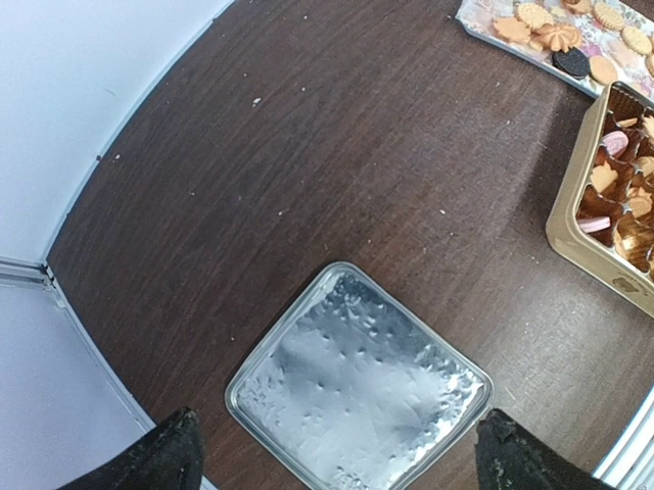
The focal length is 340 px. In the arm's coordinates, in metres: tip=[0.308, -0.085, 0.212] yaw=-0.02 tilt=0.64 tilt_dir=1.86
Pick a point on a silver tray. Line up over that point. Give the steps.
Silver tray: at (353, 392)
Where the gripper would land: (390, 358)
Error right in the image ≈ -0.032 m
Error up in the image ≈ -0.032 m
Image right, in the arm's axes = (cos(yaw), sin(yaw)) = (cos(-0.02), sin(-0.02)) = (1.000, -0.020)
Image up, in the arm's axes = (-sin(yaw), cos(yaw)) = (0.020, 1.000)
Move = error right × image right + error up × image up = -0.032 × (1.000, -0.020) + (-0.032) × (0.020, 1.000) = (-0.033, -0.031) m
Goal = tip + move = (0.308, -0.085) + (-0.033, -0.031) = (0.275, -0.116) m
Distance to move = √((-0.033)² + (-0.031)²) = 0.045 m
Lined up already (within 0.02 m)? 0.045 ≥ 0.02, so no
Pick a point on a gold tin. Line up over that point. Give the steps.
Gold tin: at (620, 102)
Where the gripper would land: (390, 358)
Error right in the image ≈ 0.251 m
Error up in the image ≈ 0.232 m
Image right, in the arm's axes = (cos(yaw), sin(yaw)) = (cos(-0.02), sin(-0.02)) = (1.000, -0.020)
Image up, in the arm's axes = (-sin(yaw), cos(yaw)) = (0.020, 1.000)
Move = error right × image right + error up × image up = 0.251 × (1.000, -0.020) + 0.232 × (0.020, 1.000) = (0.256, 0.227) m
Goal = tip + move = (0.308, -0.085) + (0.256, 0.227) = (0.564, 0.142) m
Distance to move = √(0.256² + 0.227²) = 0.342 m
Lined up already (within 0.02 m)? 0.342 ≥ 0.02, so no
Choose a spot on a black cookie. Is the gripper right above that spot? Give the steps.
Black cookie: at (573, 61)
Where the gripper would land: (390, 358)
Error right in the image ≈ 0.222 m
Error up in the image ≈ 0.298 m
Image right, in the arm's axes = (cos(yaw), sin(yaw)) = (cos(-0.02), sin(-0.02)) = (1.000, -0.020)
Image up, in the arm's axes = (-sin(yaw), cos(yaw)) = (0.020, 1.000)
Move = error right × image right + error up × image up = 0.222 × (1.000, -0.020) + 0.298 × (0.020, 1.000) = (0.228, 0.294) m
Goal = tip + move = (0.308, -0.085) + (0.228, 0.294) = (0.536, 0.209) m
Distance to move = √(0.228² + 0.294²) = 0.372 m
Lined up (within 0.02 m)? 0.372 ≥ 0.02, so no
